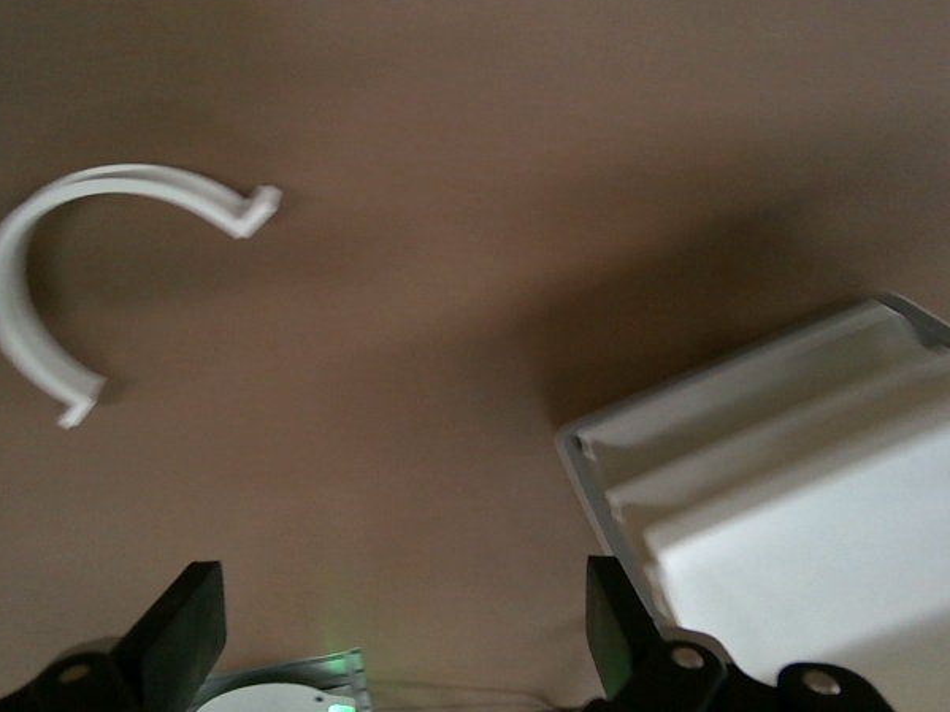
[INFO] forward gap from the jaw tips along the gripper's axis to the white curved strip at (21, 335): 18.9cm
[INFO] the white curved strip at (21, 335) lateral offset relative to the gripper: Left by 23.4cm
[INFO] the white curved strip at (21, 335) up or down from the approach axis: Up
